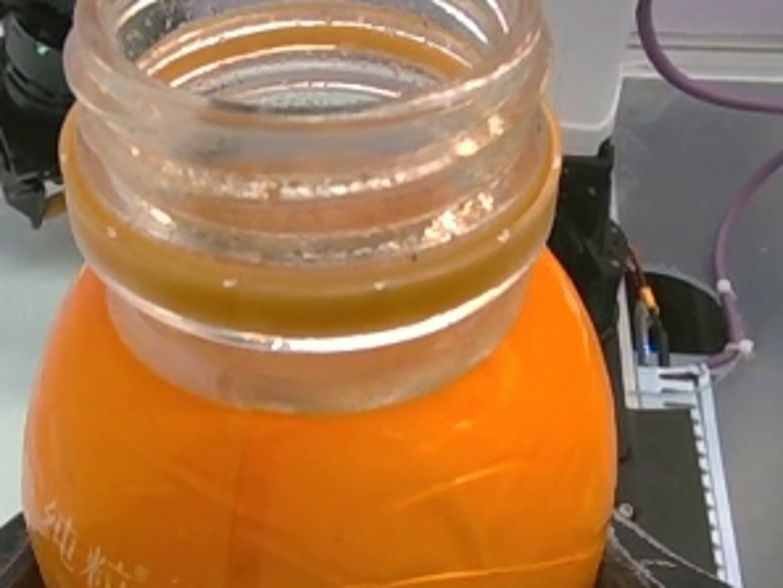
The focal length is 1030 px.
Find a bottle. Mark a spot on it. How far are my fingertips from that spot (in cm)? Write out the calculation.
Where the fingertips would meet: at (325, 504), depth ≈ 14.9 cm
Bottle: at (320, 433), depth ≈ 8.3 cm
Ahead = object depth - fingertip depth = 8.3 - 14.9 = -6.6 cm
Right of the fingertips ≈ 0.0 cm
Down from the fingertips ≈ -1.4 cm
Total distance = √(ahead² + right² + down²) = √((-6.6)² + 0.0² + (-1.4)²) = 6.7 cm
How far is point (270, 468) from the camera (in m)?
0.08
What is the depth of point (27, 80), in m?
0.52
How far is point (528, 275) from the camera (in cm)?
8.9
